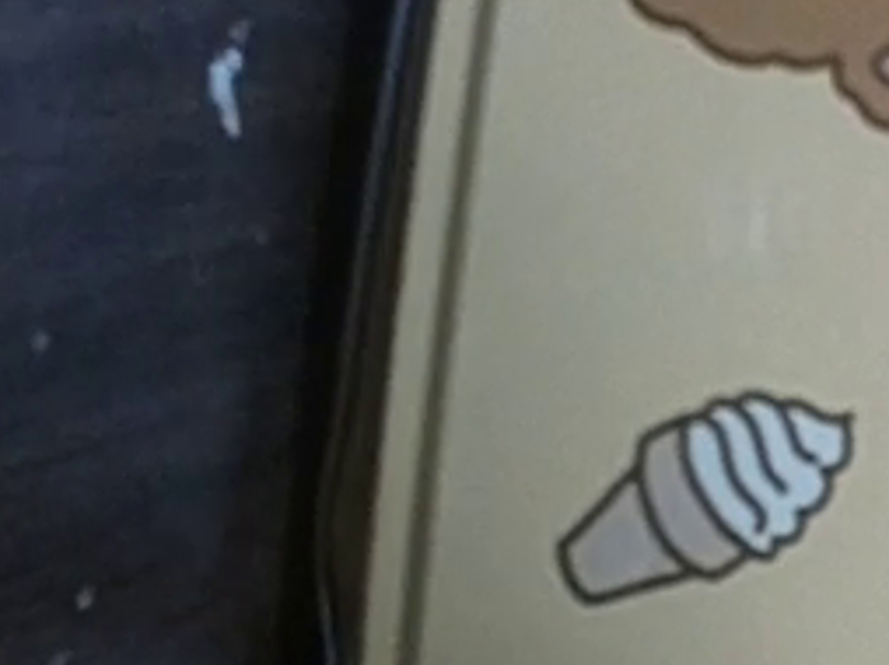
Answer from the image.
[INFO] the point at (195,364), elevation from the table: 0.0 cm.
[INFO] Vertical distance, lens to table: 8.3 cm.
